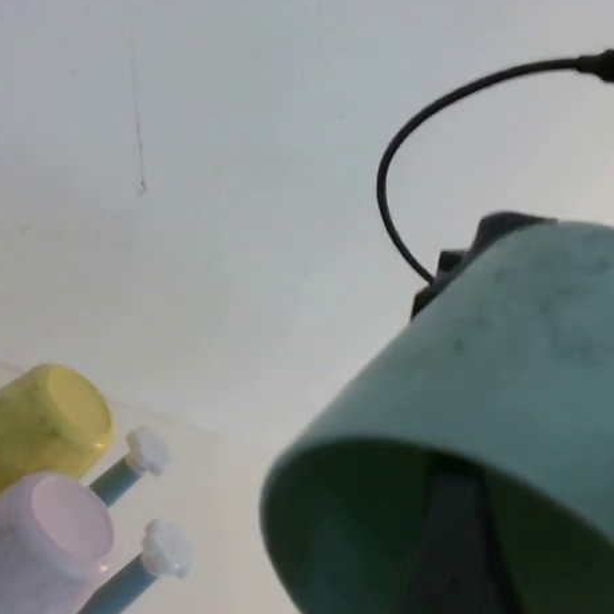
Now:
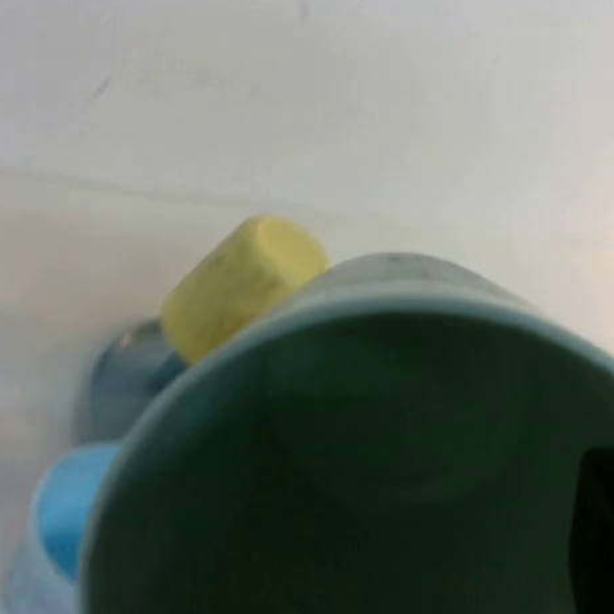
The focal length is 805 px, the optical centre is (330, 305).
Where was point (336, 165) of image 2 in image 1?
[128, 350]
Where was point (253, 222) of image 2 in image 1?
[45, 368]
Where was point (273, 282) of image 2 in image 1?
[54, 431]
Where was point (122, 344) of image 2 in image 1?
out of view
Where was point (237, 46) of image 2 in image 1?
[53, 214]
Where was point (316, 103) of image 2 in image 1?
[120, 285]
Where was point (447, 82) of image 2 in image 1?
[247, 290]
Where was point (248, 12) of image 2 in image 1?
[71, 185]
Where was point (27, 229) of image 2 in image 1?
out of view
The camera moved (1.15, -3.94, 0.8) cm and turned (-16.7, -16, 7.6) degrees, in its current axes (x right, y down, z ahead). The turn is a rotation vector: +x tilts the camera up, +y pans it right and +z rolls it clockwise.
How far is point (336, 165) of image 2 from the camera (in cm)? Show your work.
In image 1: (128, 350)
Lens distortion: small
With the camera's turn undone = (128, 350) rotated by (16.7, 16, -7.6) degrees = (348, 125)
Disparity in y = 125 - 165 = -40 px
Pixels from centre = 125 - 305 = -180 px
Depth = (focal length * move down - pixels from centre * move ahead) / disparity = (805 * (-3.94) - (-180) * 0.8) / (-40) = (-3171.7 - (-144)) / (-40) = -3027.7 / (-40) = 75.7 cm
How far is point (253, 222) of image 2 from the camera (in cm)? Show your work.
In image 1: (45, 368)
Lens distortion: small
With the camera's turn undone = (45, 368) rotated by (16.7, 16, -7.6) degrees = (274, 154)
Disparity in y = 154 - 222 = -68 px
Pixels from centre = 154 - 305 = -151 px
Depth = (focal length * move down - pixels from centre * move ahead) / disparity = (805 * (-3.94) - (-151) * 0.8) / (-68) = (-3171.7 - (-120.8)) / (-68) = -3050.9 / (-68) = 44.9 cm
